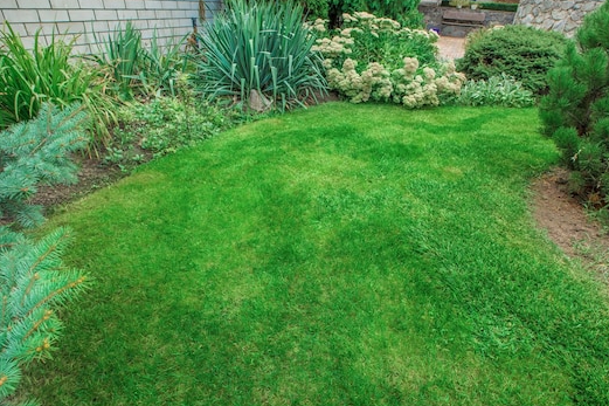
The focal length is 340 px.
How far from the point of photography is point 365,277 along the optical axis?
5.80ft

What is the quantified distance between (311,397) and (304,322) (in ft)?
1.11

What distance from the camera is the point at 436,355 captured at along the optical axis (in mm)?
1402

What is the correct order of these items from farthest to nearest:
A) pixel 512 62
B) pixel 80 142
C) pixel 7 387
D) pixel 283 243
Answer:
pixel 512 62 → pixel 283 243 → pixel 80 142 → pixel 7 387

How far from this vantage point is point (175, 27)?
5287 millimetres

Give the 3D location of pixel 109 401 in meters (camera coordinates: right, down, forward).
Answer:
(-0.71, 0.73, 1.26)

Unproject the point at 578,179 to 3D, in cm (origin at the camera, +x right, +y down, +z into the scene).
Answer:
(180, -15, 217)

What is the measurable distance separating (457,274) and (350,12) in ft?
17.2

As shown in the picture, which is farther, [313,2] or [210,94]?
[313,2]

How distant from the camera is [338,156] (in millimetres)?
3032

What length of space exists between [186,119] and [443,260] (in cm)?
276

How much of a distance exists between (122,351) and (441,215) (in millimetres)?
1902

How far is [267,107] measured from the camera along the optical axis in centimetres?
409

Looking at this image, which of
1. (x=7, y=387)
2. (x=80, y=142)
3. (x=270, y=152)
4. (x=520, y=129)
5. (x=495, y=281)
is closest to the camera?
(x=7, y=387)

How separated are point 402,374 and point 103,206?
2102mm

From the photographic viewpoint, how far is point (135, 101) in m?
3.50

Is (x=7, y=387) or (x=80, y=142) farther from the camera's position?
(x=80, y=142)

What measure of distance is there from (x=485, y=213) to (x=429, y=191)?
0.42 meters

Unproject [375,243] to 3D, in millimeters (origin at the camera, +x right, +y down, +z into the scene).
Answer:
(425, 244, 1998)

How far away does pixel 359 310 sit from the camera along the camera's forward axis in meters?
1.60

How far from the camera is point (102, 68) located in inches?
134

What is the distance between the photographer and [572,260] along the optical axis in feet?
5.91

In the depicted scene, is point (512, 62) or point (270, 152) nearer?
point (270, 152)
